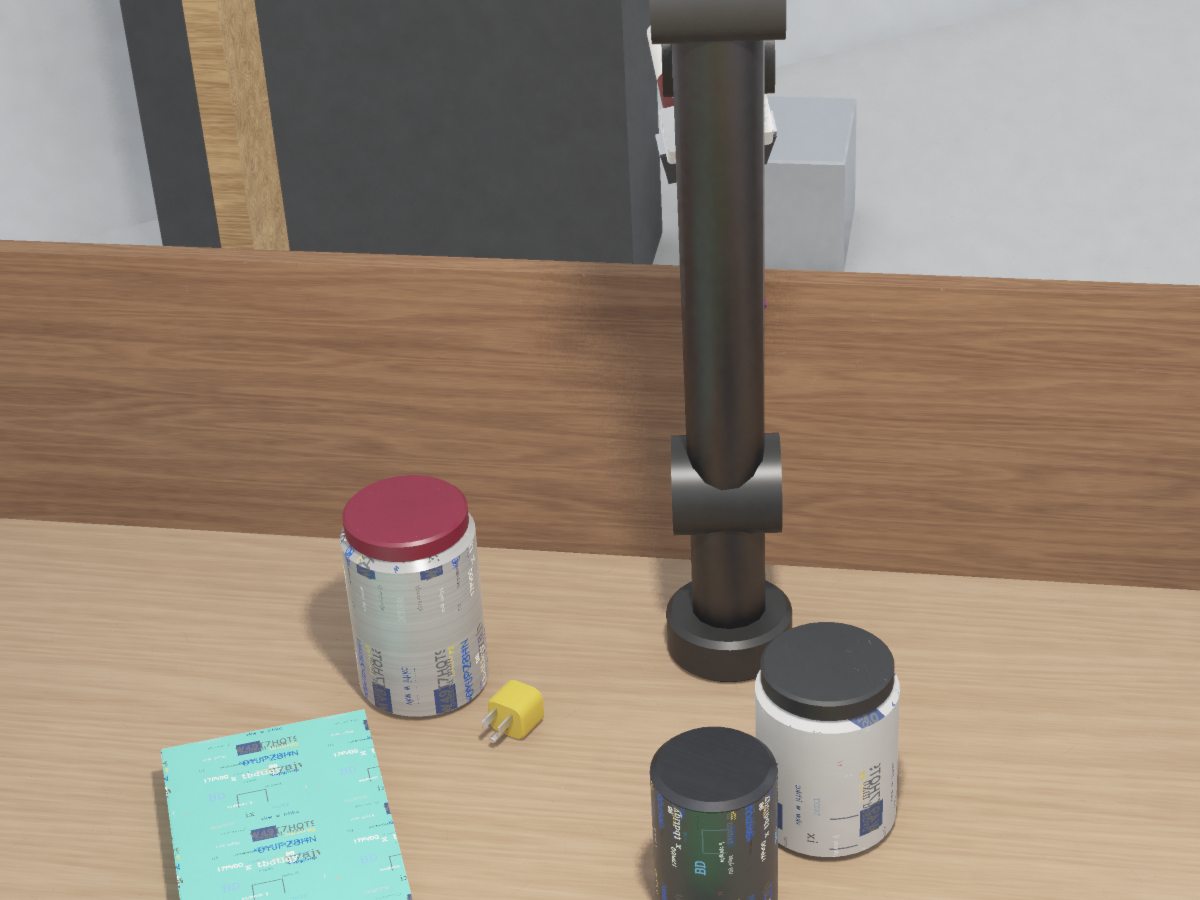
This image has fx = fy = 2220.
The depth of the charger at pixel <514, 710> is 1.5 m.
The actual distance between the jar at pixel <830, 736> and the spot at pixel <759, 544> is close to 0.2 m.
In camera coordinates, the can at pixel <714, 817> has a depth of 1.3 m.
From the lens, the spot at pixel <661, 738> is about 1.5 m away.
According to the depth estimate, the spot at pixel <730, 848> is 1.3 m from the camera.
